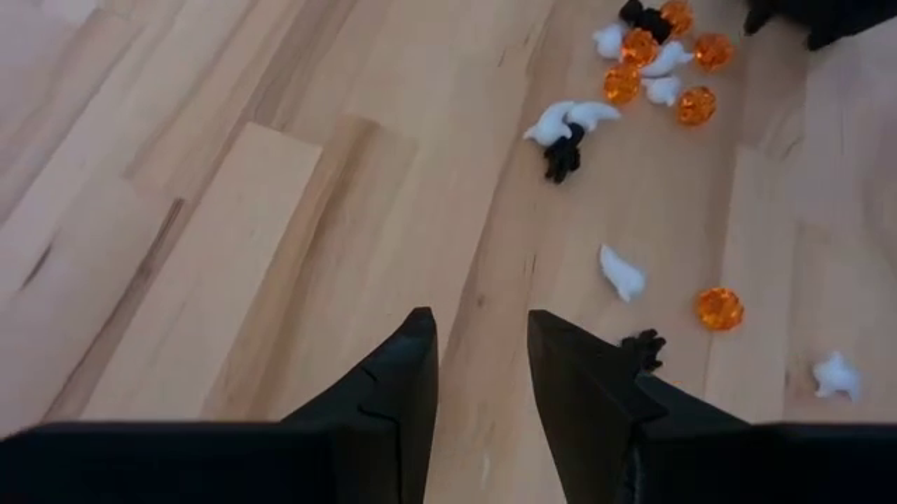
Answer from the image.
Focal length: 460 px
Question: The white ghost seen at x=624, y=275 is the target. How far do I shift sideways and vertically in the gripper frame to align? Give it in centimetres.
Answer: right: 8.0 centimetres, then down: 3.5 centimetres

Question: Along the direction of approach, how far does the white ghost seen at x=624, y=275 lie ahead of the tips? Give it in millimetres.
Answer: 124 millimetres

